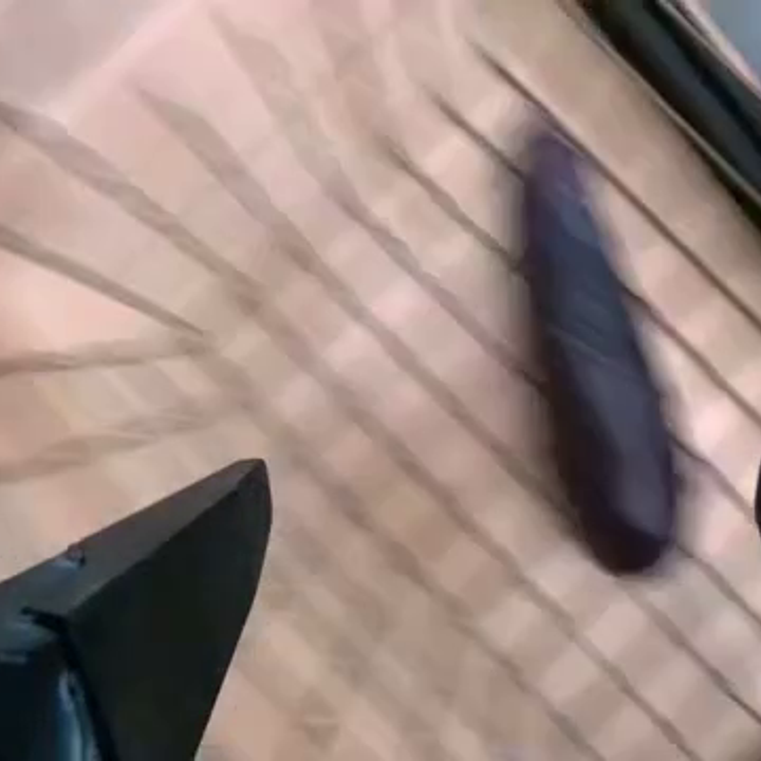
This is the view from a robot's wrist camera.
Can you tell how far the purple eggplant at (605,415) is from the camera?
21.3 centimeters
The purple eggplant at (605,415) less wide than 6.8 centimeters?
Yes
how long the purple eggplant at (605,415) in real life
15.4 centimeters
